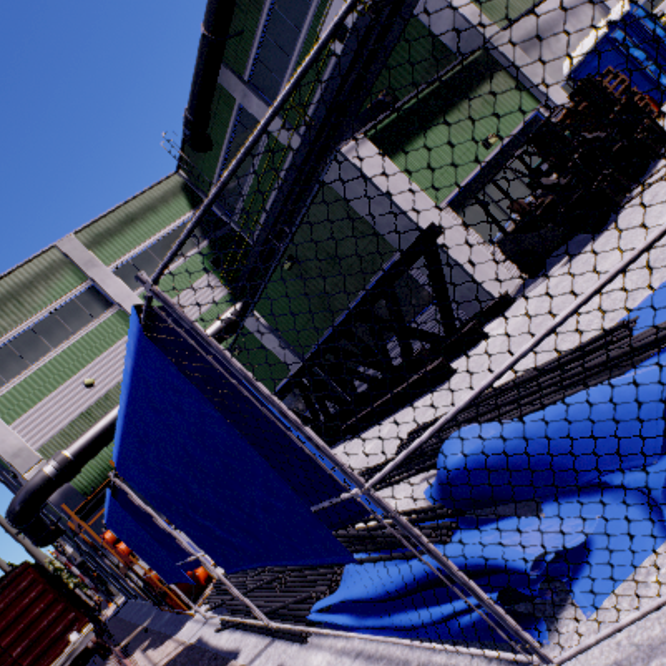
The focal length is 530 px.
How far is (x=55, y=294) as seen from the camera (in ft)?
80.5

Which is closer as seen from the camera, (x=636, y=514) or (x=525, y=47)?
(x=636, y=514)

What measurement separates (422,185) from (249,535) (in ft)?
34.2

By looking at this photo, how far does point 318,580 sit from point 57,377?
20.0 meters

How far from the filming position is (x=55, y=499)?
20818 mm

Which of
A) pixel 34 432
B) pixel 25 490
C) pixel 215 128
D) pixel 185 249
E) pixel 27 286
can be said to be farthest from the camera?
pixel 185 249

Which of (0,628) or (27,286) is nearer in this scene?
(0,628)

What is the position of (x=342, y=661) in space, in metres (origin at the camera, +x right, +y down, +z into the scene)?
(0.09, 3.26, 5.10)

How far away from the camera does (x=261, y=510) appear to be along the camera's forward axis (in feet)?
12.0

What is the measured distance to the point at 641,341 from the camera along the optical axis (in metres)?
4.60

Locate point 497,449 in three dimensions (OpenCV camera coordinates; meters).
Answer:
(1.41, 1.01, 4.56)

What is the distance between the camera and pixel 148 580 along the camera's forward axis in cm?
1454

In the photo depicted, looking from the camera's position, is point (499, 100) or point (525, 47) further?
point (525, 47)

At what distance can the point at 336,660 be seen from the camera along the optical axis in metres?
5.23

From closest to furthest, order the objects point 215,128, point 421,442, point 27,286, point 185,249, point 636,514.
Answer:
1. point 421,442
2. point 636,514
3. point 27,286
4. point 215,128
5. point 185,249

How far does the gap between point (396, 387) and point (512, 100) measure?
9574 mm

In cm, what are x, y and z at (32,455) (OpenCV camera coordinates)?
(-1222, 502, 2117)

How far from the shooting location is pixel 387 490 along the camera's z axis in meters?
8.29

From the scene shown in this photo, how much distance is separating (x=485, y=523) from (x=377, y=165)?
9352mm

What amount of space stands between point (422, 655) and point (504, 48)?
686 inches

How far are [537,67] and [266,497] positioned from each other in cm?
1784

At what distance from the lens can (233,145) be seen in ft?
86.8

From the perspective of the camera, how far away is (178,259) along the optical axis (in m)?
27.8
